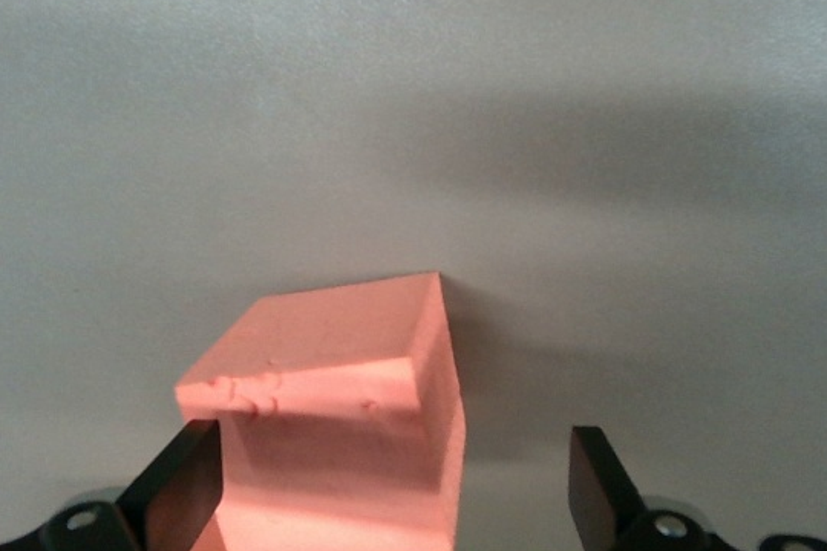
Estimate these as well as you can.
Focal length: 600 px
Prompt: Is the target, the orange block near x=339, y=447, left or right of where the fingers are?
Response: left

